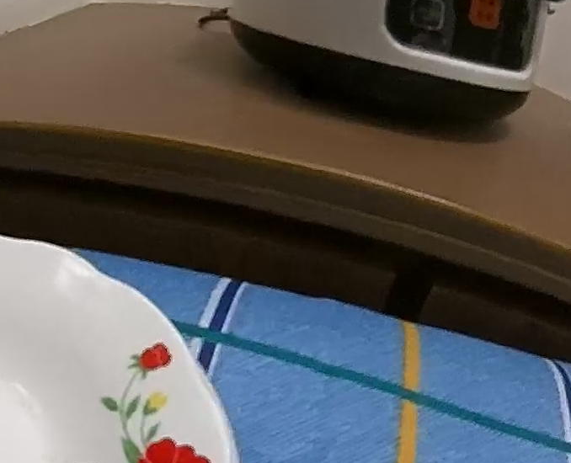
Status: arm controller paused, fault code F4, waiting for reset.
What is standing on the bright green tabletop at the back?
The tabletop at the back is brown, not green, and a white and black appliance is standing on it.
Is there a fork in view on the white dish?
No, there isn't.
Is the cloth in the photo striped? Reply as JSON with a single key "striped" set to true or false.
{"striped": true}
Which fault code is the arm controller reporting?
The arm controller is reporting fault code F4.
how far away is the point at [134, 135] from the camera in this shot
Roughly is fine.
around 23 cm
